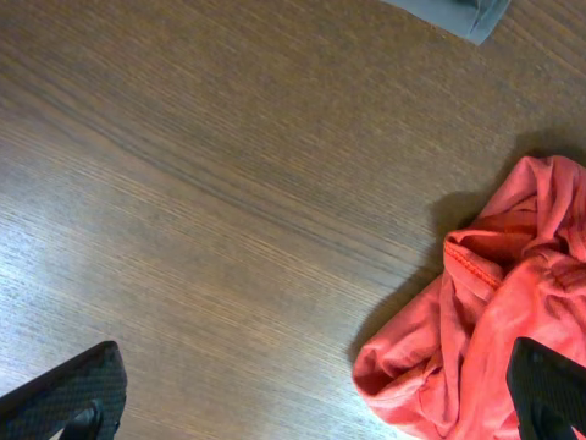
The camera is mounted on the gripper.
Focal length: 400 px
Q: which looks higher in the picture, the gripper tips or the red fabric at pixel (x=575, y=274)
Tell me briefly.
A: In the picture, the red fabric at pixel (x=575, y=274) appears higher than the gripper tips.
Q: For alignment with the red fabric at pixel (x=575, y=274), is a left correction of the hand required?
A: no
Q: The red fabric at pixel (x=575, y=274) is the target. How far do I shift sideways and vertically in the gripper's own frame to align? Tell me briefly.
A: Move the gripper 6 inches right and 2 inches down.
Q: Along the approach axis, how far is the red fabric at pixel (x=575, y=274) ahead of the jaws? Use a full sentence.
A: Along where the gripper points, the separation between its tips and the red fabric at pixel (x=575, y=274) is 5 inches.
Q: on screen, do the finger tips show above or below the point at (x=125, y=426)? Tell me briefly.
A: The finger tips appear above the point at (x=125, y=426) in the image.
